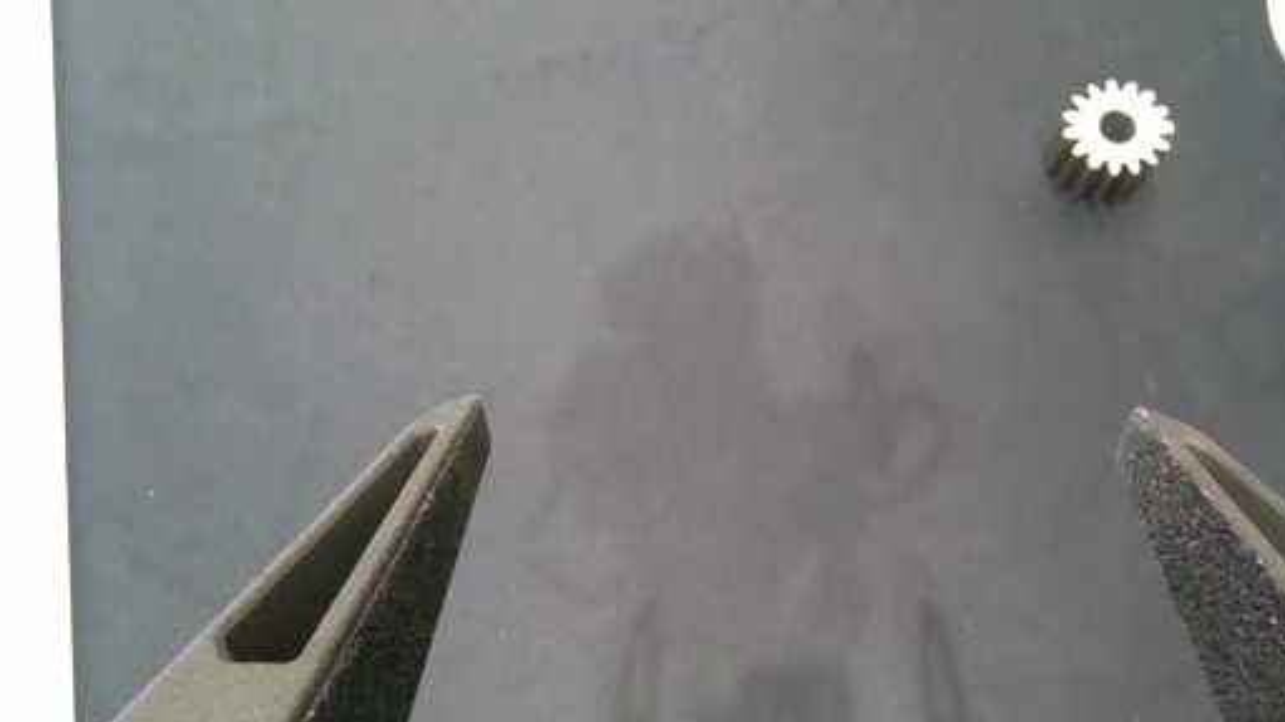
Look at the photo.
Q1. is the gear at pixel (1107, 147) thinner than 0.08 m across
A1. Yes

